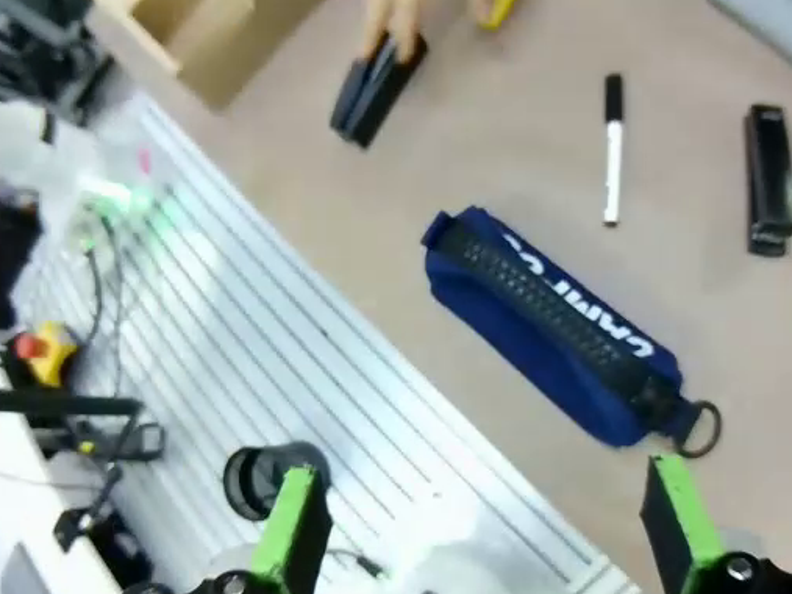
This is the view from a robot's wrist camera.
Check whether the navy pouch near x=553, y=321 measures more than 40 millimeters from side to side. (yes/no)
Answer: Yes
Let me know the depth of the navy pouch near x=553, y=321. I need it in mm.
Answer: 362 millimeters
